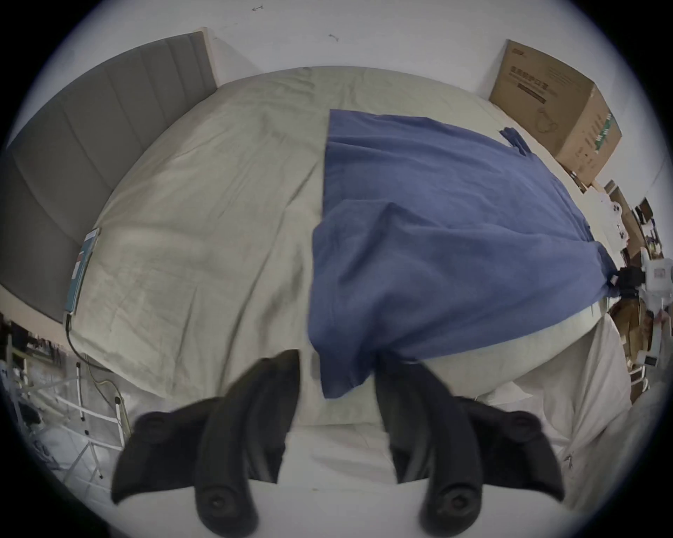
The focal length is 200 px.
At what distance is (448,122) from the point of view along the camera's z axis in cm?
30.8

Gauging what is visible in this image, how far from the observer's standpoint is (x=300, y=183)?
19.5cm

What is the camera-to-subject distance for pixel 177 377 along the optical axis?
0.11 m

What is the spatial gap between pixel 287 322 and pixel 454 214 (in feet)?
0.61

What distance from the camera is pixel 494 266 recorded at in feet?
0.48

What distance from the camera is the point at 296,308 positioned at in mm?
138

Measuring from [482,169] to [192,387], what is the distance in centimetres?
43.9

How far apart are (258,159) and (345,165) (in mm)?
114

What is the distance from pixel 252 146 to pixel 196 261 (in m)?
0.19

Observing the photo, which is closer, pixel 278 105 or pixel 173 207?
pixel 173 207

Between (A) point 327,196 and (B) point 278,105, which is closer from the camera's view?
(A) point 327,196

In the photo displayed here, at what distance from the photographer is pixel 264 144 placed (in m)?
0.24

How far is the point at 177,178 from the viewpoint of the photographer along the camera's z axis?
215 millimetres

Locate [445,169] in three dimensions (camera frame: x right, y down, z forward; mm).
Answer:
(144, -133, 217)

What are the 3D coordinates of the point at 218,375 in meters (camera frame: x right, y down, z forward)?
(-0.085, 0.076, 0.114)

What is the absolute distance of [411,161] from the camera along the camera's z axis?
220mm

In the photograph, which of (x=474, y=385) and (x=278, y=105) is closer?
(x=474, y=385)

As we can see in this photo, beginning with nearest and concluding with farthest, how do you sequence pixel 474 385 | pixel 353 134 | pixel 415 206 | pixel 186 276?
1. pixel 474 385
2. pixel 186 276
3. pixel 415 206
4. pixel 353 134

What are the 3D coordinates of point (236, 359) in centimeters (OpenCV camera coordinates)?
(-7.0, 6.3, 12.0)

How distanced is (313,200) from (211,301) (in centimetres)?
12.9

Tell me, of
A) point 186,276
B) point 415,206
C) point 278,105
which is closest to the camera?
point 186,276

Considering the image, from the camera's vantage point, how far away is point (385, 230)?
0.16 metres

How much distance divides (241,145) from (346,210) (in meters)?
0.22
